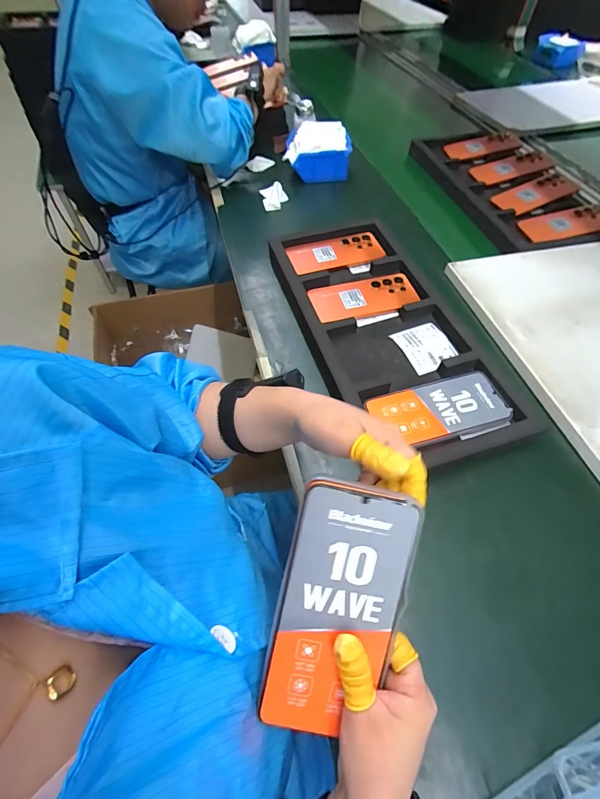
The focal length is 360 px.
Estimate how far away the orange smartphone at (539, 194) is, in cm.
76.6
